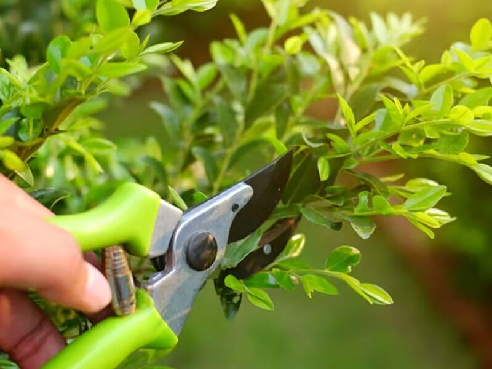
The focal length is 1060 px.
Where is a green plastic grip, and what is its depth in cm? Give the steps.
Location: (115, 221)
Edges: (50, 222), (157, 211)
Size in the image = √((157 − 50)² + (222 − 211)²) = 108 px
Physical size ≈ 4.2 cm
Depth = focal length × physical size / size in the image = 1060 × 4.2 / 108 = 41.2 cm
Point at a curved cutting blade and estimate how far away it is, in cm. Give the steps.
Location: (262, 197)
Edges: (233, 242), (290, 150)
Size in the image = √((290 − 233)² + (242 − 150)²) = 108 px
Physical size ≈ 4.9 cm
Depth = focal length × physical size / size in the image = 1060 × 4.9 / 108 = 48.1 cm
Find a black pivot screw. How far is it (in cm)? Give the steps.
Location: (202, 251)
Edges: (196, 270), (206, 232)
Size in the image = √((206 − 196)² + (270 − 232)²) = 39 px
Physical size ≈ 1.7 cm
Depth = focal length × physical size / size in the image = 1060 × 1.7 / 39 = 46.2 cm
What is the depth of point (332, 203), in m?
0.482
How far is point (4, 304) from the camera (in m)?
0.440
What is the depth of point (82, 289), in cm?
40.2
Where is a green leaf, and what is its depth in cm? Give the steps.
Location: (226, 121)
Edges: (219, 96), (232, 144)
Size in the image = √((232 − 219)² + (144 − 96)²) = 50 px
Physical size ≈ 2.8 cm
Depth = focal length × physical size / size in the image = 1060 × 2.8 / 50 = 59.4 cm
